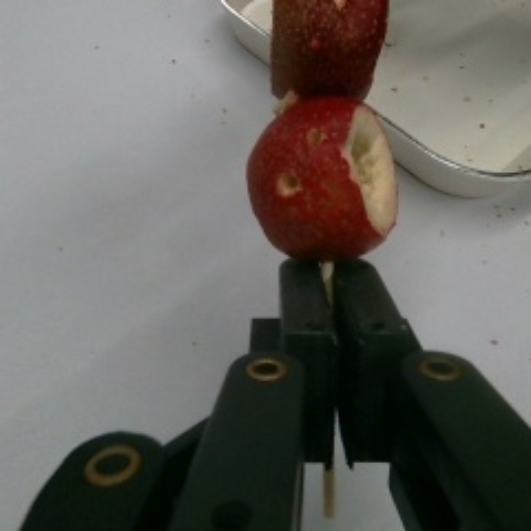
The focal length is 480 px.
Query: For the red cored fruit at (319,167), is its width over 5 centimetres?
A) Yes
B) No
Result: B) No
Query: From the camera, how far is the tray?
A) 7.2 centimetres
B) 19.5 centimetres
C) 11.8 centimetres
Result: B) 19.5 centimetres
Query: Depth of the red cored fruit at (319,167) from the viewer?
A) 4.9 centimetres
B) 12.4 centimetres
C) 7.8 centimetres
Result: C) 7.8 centimetres
